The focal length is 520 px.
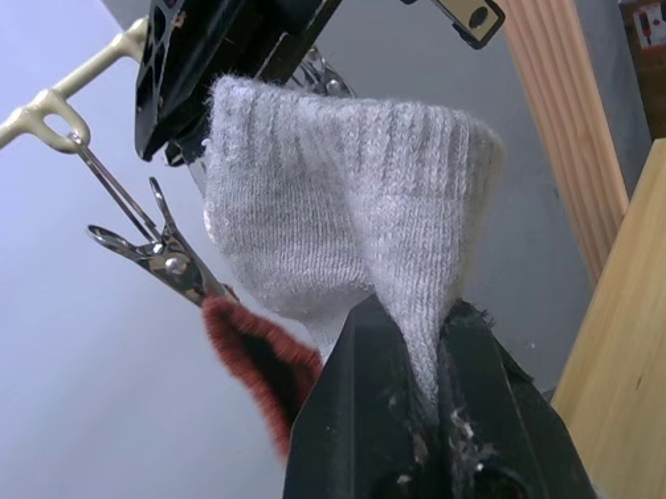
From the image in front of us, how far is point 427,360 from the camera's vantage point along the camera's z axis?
0.071 meters

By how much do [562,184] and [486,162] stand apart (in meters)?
0.338

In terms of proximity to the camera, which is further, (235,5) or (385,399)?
(235,5)

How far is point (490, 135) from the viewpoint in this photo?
74mm

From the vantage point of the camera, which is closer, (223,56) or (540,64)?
(223,56)

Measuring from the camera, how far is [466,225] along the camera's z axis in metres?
0.075

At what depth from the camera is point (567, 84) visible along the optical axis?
33.5 cm

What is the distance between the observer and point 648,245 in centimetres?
32.3

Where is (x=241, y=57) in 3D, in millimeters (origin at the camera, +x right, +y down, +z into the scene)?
(-21, -44, 120)

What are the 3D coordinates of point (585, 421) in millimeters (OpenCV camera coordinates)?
(127, 87, 252)

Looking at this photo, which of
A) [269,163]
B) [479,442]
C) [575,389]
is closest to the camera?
[479,442]

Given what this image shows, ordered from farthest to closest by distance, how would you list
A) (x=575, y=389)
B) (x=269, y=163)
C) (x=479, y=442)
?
(x=575, y=389), (x=269, y=163), (x=479, y=442)

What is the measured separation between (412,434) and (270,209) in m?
0.047

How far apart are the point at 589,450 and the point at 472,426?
8.82 inches

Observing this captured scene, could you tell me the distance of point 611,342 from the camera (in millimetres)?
281

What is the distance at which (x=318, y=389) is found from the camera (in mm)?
68

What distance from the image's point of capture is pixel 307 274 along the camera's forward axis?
9.9 cm

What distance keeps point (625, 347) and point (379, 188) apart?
0.257 m

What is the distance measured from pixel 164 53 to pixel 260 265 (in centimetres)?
5.8

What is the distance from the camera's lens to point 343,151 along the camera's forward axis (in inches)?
3.16

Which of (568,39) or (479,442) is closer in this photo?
(479,442)

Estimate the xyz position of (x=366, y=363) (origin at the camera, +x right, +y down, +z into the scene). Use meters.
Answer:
(0.004, 0.015, 0.068)

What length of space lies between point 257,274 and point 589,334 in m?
0.256
